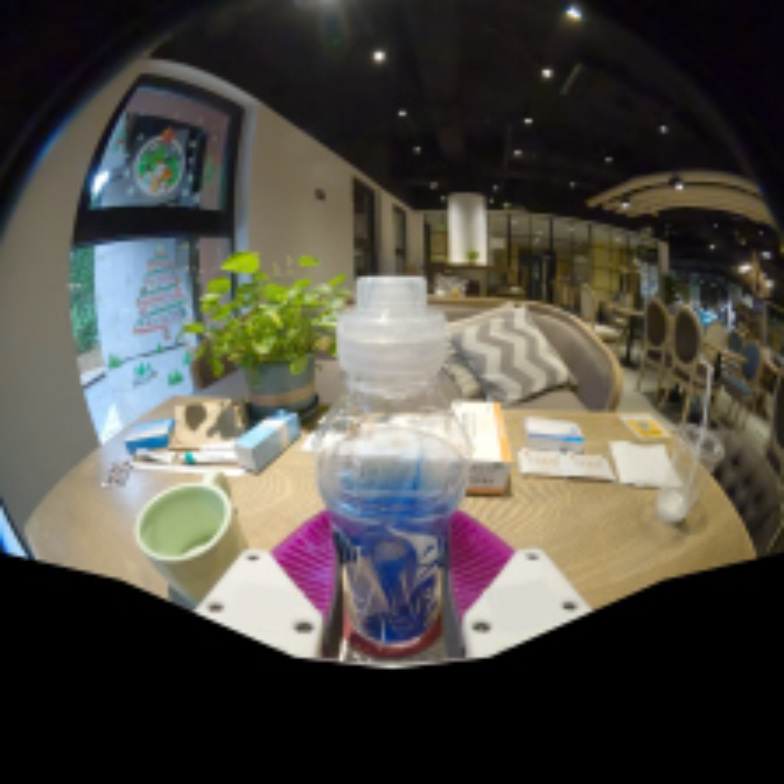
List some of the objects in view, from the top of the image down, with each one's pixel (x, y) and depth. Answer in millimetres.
- wooden chair: [589, 306]; 3066 mm
- green potted plant: [267, 330]; 430 mm
- gray zigzag cushion: [509, 355]; 1133 mm
- gray sofa: [596, 369]; 987 mm
- white and orange box: [484, 421]; 402 mm
- blue and white box: [145, 435]; 401 mm
- blue and white box: [544, 435]; 418 mm
- blue and white box: [264, 442]; 388 mm
- toothpaste tube: [211, 456]; 398 mm
- light green mug: [190, 533]; 225 mm

